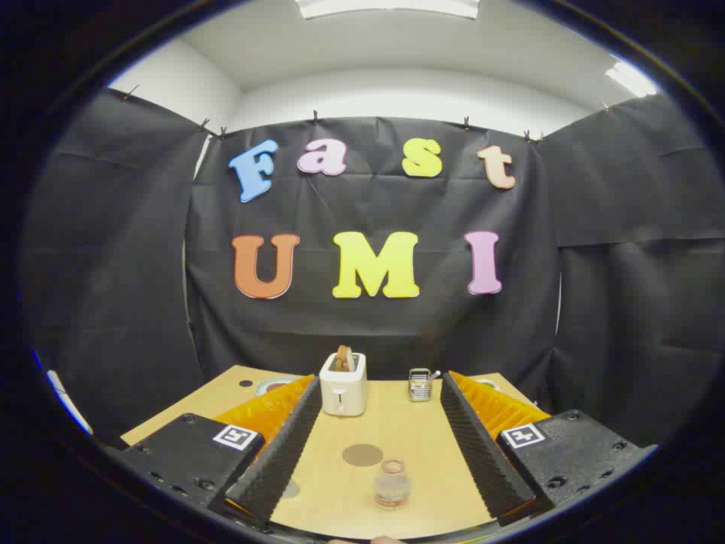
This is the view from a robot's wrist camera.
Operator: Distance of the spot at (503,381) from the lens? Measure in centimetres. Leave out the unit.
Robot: 72.4
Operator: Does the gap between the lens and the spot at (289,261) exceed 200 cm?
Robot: no
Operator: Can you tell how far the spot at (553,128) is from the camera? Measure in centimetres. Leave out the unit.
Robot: 100.5
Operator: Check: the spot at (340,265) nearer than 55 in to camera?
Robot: yes
